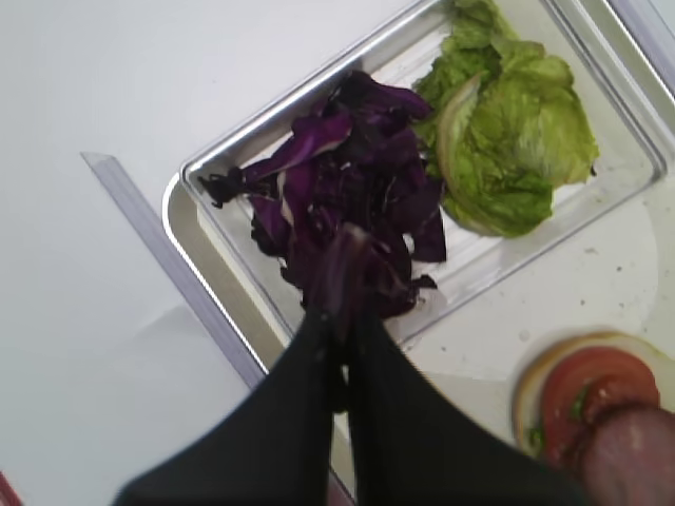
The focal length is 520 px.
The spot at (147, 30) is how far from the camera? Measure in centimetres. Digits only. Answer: 29.0
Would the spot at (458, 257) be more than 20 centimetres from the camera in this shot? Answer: yes
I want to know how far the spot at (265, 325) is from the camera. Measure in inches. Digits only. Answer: 11.5
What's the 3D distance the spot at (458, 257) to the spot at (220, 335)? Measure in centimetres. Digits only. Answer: 14.2
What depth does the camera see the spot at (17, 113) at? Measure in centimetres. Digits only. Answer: 29.6
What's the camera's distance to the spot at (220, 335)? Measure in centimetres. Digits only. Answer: 29.6
